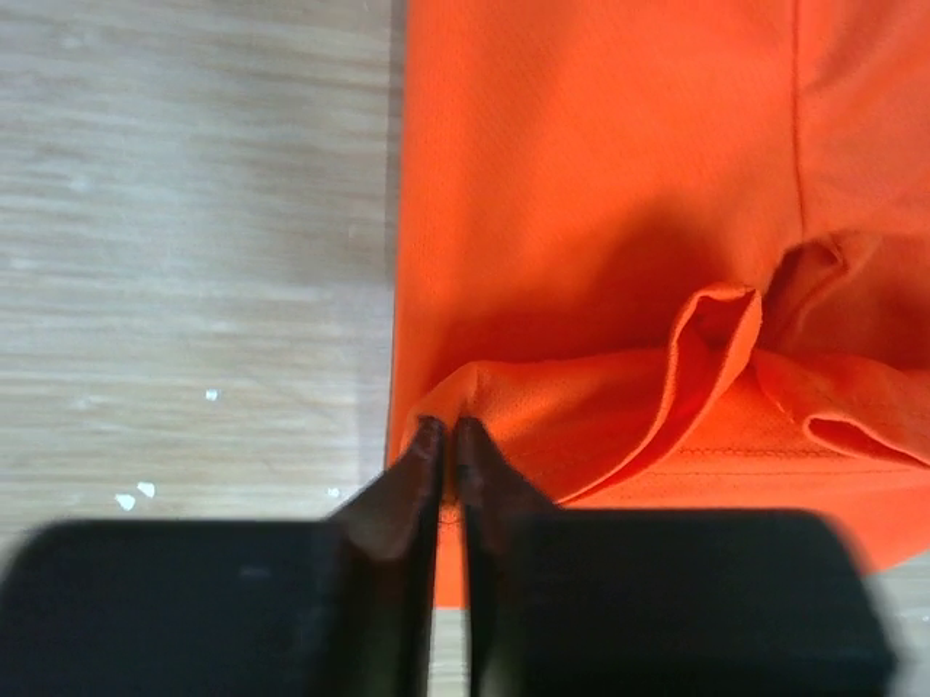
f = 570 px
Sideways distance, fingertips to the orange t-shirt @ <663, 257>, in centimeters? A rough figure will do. 6cm to the right
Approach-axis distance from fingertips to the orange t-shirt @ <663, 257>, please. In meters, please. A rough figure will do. 0.04m
